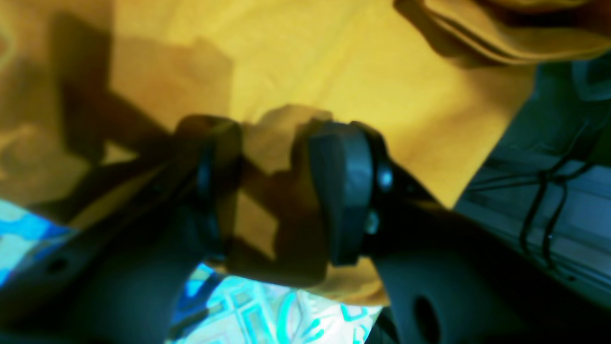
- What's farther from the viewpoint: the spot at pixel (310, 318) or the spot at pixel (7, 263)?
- the spot at pixel (310, 318)
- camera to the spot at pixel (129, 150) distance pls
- around 9.6 centimeters
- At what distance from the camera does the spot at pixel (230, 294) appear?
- around 12.5 centimeters
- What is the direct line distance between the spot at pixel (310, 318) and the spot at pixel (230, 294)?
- around 4.3 centimeters
